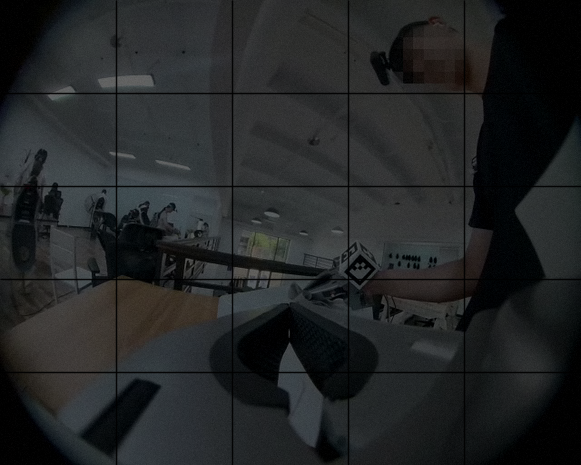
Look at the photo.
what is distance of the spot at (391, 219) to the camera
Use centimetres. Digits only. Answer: 475
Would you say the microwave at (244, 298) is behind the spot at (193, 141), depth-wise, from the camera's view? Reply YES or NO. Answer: NO
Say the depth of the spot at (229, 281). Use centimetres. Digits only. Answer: 643
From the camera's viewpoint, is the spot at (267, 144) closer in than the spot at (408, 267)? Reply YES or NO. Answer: YES
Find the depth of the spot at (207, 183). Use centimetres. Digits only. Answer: 454
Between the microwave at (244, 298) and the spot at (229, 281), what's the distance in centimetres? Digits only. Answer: 723
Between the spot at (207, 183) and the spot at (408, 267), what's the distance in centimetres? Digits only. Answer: 898
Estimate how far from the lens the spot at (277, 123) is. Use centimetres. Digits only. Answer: 253
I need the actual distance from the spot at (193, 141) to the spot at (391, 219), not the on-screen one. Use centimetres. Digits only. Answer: 748
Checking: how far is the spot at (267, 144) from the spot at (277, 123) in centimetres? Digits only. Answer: 78
